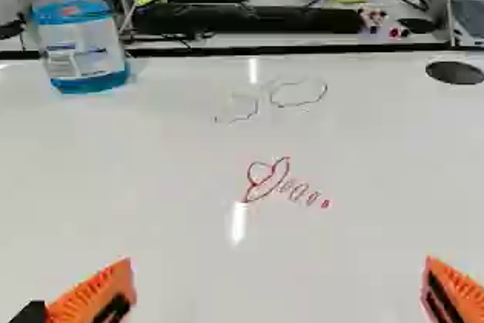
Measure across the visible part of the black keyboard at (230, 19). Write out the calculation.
Physical size ≈ 43.7 cm
Endpoints: (134, 19), (361, 19)
Size in pixels = 361 − 134 = 227 px
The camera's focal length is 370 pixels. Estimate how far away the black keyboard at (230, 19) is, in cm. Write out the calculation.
Depth = focal length × physical size ÷ size in pixels = 370 × 43.7 ÷ 227 = 71.2 cm
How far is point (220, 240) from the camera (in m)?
0.311
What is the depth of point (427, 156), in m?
0.411
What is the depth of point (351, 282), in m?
0.281
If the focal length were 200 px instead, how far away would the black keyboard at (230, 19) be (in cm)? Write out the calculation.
Depth = focal length × physical size ÷ size in pixels = 200 × 43.7 ÷ 227 = 38.5 cm
